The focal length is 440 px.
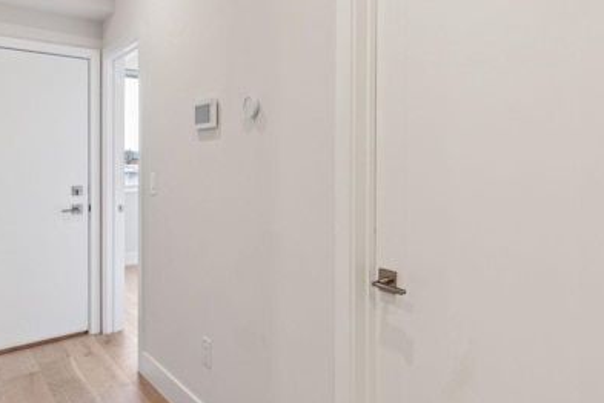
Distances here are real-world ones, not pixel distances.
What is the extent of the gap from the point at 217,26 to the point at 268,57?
46cm

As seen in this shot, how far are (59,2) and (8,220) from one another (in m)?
1.51

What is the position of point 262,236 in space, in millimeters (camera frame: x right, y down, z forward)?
(-147, 128, 1734)

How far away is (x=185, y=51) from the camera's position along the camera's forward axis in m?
2.22

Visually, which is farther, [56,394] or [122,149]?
[122,149]

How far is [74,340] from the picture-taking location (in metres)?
3.43

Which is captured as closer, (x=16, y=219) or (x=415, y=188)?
(x=415, y=188)

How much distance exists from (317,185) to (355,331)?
0.47m

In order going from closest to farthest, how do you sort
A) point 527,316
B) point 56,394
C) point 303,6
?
point 527,316
point 303,6
point 56,394

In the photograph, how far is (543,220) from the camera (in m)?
0.94

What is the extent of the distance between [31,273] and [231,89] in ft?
7.65

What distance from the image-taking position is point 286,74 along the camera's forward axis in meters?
1.55

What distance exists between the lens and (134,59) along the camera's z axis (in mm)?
5001

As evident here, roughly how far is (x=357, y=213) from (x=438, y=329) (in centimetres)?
39

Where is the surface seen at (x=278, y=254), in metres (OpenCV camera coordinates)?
(-0.08, 0.19, 1.65)

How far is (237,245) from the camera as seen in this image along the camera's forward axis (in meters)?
1.89

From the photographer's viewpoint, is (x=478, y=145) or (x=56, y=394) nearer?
(x=478, y=145)

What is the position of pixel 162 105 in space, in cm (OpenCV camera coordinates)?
(-77, -55, 250)

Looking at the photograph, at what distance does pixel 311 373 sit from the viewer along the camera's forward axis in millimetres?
1532

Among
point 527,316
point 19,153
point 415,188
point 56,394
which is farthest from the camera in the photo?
point 19,153

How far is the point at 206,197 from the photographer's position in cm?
209

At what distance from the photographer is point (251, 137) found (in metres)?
1.76

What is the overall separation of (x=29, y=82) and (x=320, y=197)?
2.70 meters
